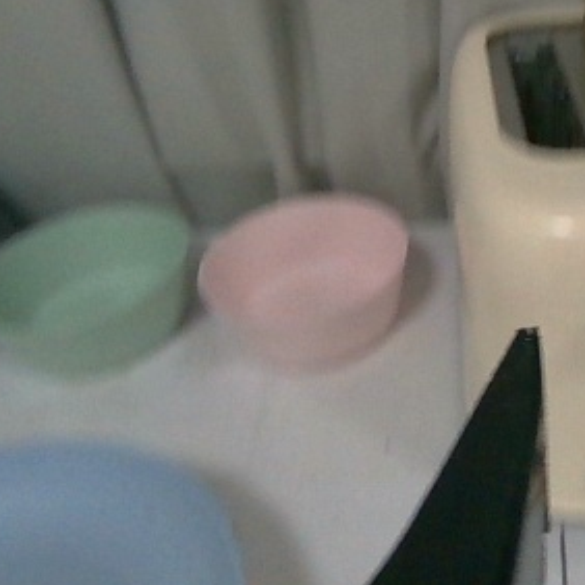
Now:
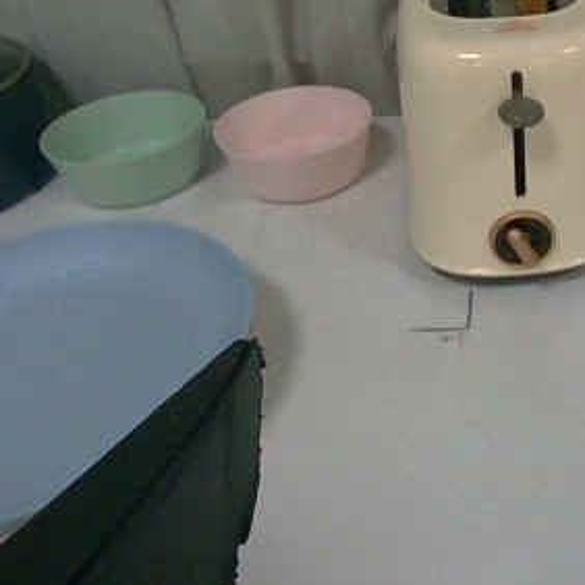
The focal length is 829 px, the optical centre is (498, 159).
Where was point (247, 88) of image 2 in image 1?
[243, 194]
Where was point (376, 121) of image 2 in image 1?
[412, 240]
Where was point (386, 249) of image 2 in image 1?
[436, 452]
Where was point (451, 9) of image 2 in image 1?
[527, 129]
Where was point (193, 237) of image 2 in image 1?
[163, 466]
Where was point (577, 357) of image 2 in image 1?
out of view
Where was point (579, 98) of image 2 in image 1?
out of view
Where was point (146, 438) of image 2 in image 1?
on the gripper
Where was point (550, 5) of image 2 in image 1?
out of view
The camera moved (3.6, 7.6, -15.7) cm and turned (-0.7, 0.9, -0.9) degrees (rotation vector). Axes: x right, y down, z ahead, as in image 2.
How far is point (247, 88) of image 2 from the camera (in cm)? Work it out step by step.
Same point in image 1: (243, 194)
Lens distortion: small
Without the rotation = (243, 194) rotated by (0.7, -0.9, 0.9) degrees = (228, 180)
Disparity in y = 180 - 88 = 92 px
Pixels from centre = 180 - 159 = 21 px
Depth = (focal length × move down - pixels from centre × move ahead) / disparity = (829 × 7.6 - 21 × (-15.7)) / 92 = (6300.4 - (-329.7)) / 92 = 6630.1 / 92 = 72.1 cm
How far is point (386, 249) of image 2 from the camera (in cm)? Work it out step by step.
Same point in image 1: (436, 452)
Lens distortion: small
Without the rotation = (436, 452) rotated by (0.7, -0.9, 0.9) degrees = (419, 440)
Disparity in y = 440 - 249 = 191 px
Pixels from centre = 440 - 159 = 281 px
Depth = (focal length × move down - pixels from centre × move ahead) / disparity = (829 × 7.6 - 281 × (-15.7)) / 191 = (6300.4 - (-4411.7)) / 191 = 10712.1 / 191 = 56.1 cm
